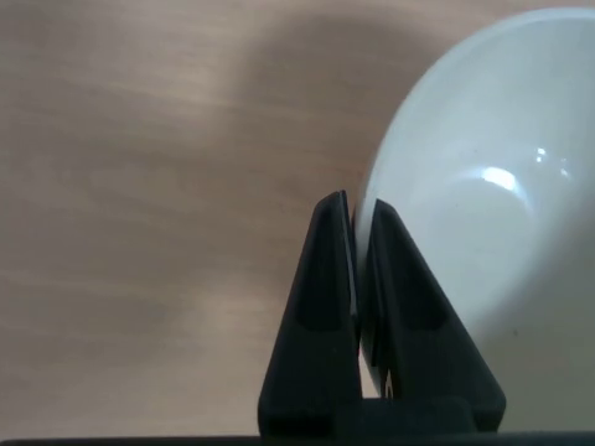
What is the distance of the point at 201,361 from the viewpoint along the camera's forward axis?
0.433 feet

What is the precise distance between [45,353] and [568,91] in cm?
20.1

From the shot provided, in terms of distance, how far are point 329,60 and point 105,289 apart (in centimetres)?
12.7

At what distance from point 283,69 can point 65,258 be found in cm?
10.8

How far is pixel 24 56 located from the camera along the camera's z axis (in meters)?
0.15

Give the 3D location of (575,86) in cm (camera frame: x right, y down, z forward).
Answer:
(9.5, -4.7, 13.1)

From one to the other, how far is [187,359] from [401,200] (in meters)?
0.09

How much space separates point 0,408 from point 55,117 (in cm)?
10.0

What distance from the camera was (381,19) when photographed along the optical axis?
0.19m

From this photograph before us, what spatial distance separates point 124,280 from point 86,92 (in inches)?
2.83

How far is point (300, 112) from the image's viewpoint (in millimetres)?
165

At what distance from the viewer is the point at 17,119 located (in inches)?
5.70

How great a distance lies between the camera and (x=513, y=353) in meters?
0.15

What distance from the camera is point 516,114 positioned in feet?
0.47

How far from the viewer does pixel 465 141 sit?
0.15m

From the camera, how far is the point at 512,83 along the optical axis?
13.2 centimetres

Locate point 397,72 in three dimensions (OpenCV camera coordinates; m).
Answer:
(0.045, -0.068, 0.180)

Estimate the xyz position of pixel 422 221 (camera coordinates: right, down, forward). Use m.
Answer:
(0.049, -0.001, 0.156)
